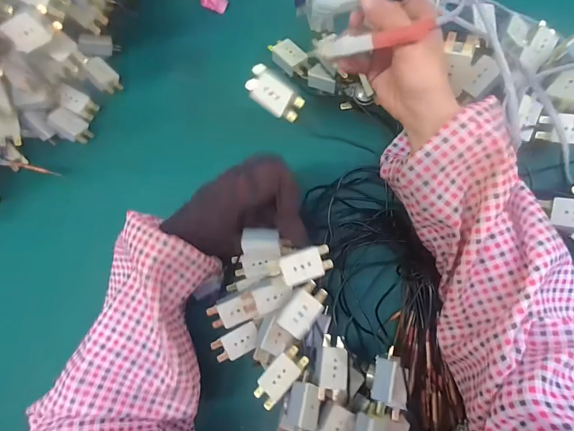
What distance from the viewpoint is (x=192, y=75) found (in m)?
0.535

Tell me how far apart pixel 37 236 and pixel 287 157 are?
426 millimetres

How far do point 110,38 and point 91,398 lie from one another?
458 mm

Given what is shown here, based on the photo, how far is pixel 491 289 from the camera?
0.919 ft

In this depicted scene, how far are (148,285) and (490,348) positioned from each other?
28.7 centimetres

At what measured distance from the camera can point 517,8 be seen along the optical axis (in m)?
0.445

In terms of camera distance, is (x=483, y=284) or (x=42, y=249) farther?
(x=42, y=249)

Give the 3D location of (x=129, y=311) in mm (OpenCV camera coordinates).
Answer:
(-153, 94, 338)

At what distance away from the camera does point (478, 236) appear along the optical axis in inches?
10.42

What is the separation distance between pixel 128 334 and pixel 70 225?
341 mm

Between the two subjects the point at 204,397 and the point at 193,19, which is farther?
the point at 204,397

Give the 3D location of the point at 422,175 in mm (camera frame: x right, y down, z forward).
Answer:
(108, -31, 272)

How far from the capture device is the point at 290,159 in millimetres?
624

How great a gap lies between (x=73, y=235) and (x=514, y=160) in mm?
641

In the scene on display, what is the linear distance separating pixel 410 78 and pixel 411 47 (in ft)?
0.076

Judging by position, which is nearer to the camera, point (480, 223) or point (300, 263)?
point (480, 223)

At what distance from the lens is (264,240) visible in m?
0.353

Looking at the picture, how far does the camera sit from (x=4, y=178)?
0.494 metres

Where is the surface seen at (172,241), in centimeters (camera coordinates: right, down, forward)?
(-10.4, 2.5, 31.9)

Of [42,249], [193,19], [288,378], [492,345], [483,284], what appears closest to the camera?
[492,345]

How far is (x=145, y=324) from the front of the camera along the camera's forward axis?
33.6 centimetres

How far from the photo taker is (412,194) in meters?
0.281

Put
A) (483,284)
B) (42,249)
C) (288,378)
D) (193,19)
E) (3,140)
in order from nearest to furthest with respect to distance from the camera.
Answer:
1. (483,284)
2. (288,378)
3. (3,140)
4. (193,19)
5. (42,249)
